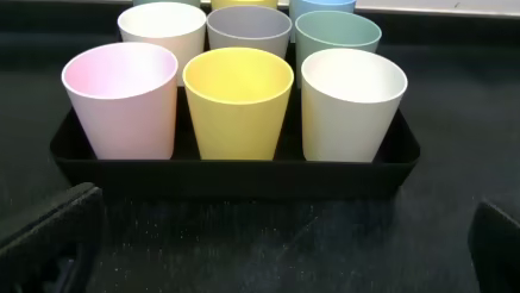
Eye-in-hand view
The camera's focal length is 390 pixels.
> After mirroring the image left-to-right, would the cream cup at (351,104) sit to the right or left of the pink cup at (121,100)?
A) left
B) right
A)
> Copying the photo's arrangement of the cream cup at (351,104) and the pink cup at (121,100) onto a shelf, which side would the pink cup at (121,100) occupy, right or left?
A) left
B) right
A)
